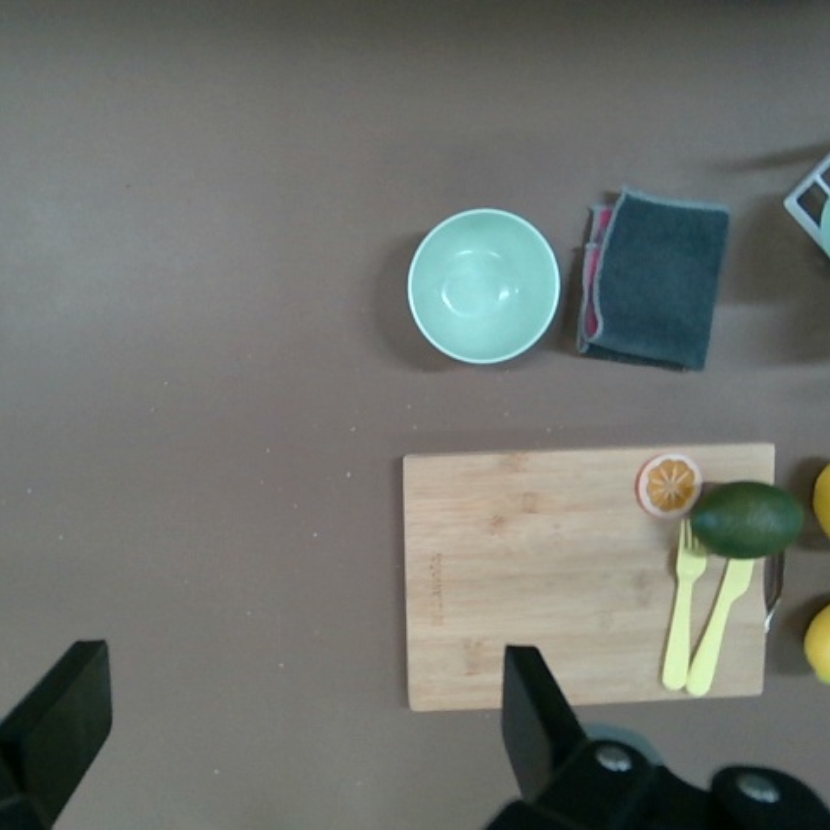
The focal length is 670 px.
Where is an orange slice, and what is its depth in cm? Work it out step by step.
Position in the image: (670, 483)
Edge pixels: (637, 485), (701, 485)
Apparent span = 701 - 637 = 64 px
Real span ~ 5.7 cm
Distance = focal length * real span / apparent span = 670 * 5.7 / 64 = 59.7 cm
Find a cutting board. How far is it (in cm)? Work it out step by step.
Position in the image: (535, 549)
Edge pixels: (586, 450), (596, 703)
Apparent span = sqrt((596 - 586)**2 + (703 - 450)**2) = 253 px
Real span ~ 23.7 cm
Distance = focal length * real span / apparent span = 670 * 23.7 / 253 = 62.8 cm
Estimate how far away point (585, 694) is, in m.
0.612
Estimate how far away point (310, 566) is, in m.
0.606
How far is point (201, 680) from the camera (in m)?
0.619
